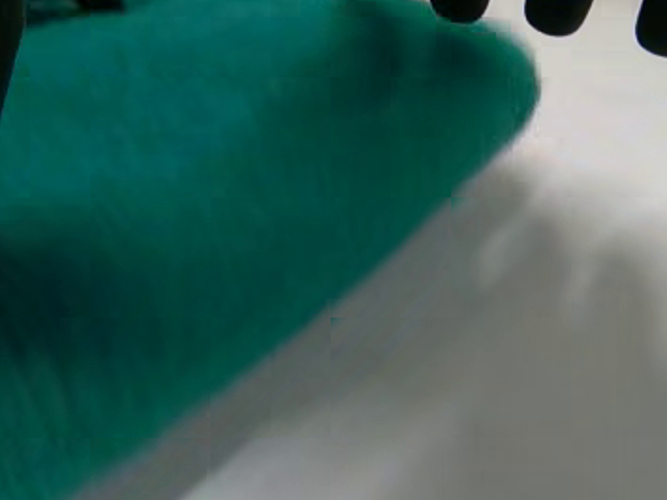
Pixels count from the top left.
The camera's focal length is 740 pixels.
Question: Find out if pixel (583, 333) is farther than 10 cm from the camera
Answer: yes

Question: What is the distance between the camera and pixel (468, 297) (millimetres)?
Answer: ~181 mm

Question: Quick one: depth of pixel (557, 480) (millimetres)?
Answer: ~136 mm

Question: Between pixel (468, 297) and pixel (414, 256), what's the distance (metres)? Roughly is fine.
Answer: ~0.02 m

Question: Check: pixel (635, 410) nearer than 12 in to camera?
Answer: yes

